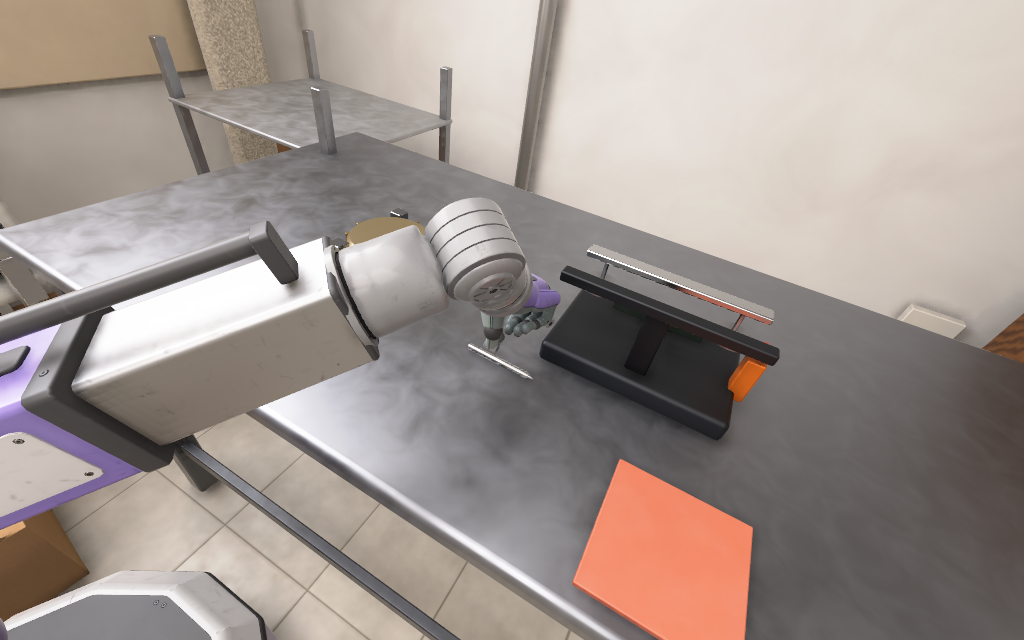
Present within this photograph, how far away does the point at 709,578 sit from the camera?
0.401 metres

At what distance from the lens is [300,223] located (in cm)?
80.2

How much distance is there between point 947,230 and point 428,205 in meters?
1.524

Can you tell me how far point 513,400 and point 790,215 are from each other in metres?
1.375

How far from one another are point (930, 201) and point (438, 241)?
161.5 cm

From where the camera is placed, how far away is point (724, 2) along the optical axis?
48.33 inches

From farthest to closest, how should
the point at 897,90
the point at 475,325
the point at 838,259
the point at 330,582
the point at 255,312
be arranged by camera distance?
1. the point at 838,259
2. the point at 897,90
3. the point at 330,582
4. the point at 475,325
5. the point at 255,312

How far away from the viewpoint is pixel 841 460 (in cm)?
53.9

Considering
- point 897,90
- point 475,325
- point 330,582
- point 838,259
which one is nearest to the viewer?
point 475,325

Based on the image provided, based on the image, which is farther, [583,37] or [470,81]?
[470,81]

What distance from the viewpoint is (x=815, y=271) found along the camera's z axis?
4.863 ft

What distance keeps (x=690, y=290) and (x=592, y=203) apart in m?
1.303

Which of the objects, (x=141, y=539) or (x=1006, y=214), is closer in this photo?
(x=141, y=539)

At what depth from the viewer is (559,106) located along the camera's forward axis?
1603 mm

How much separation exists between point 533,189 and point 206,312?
5.533ft

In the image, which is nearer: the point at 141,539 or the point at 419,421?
the point at 419,421

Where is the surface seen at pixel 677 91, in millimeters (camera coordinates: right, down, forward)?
(550, -760, 1397)

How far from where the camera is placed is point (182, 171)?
177.3 cm

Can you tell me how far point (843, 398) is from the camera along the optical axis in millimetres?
628

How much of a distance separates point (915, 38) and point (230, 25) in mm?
2207

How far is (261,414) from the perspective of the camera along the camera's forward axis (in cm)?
48.6

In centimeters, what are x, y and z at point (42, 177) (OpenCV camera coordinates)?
(-157.7, -47.9, 141.2)

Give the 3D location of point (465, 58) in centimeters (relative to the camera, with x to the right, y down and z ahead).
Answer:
(-18.6, -104.5, 167.9)
